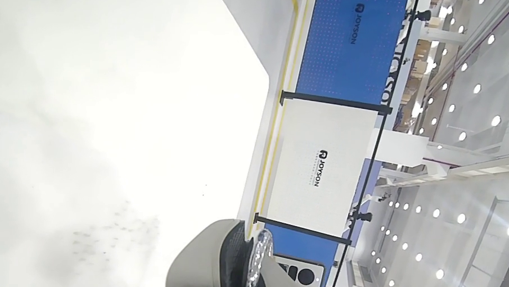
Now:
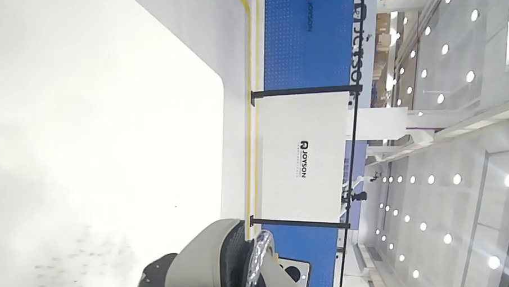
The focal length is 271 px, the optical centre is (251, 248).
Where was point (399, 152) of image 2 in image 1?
[411, 180]
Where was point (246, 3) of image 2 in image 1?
[295, 2]
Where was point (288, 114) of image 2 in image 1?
[314, 120]
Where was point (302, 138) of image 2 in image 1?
[323, 148]
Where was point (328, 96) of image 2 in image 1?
[357, 111]
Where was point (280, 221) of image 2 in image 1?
[284, 224]
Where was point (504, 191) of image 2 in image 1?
[505, 239]
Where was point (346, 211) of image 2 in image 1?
[350, 229]
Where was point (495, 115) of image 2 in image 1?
out of view
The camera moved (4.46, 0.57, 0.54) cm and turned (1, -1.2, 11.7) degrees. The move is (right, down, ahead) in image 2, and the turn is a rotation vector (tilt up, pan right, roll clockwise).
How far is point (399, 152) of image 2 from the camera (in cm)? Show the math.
In image 1: (411, 180)
Lens distortion: small
Without the rotation = (411, 180) rotated by (-1, 1.2, -11.7) degrees = (401, 152)
Shift in x = 401 − 399 = 2 px, too small to triangulate
Depth ≈ 599.6 cm
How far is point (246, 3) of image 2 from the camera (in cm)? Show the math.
In image 1: (295, 2)
Lens distortion: too large to triangulate
Depth ≈ 248.5 cm
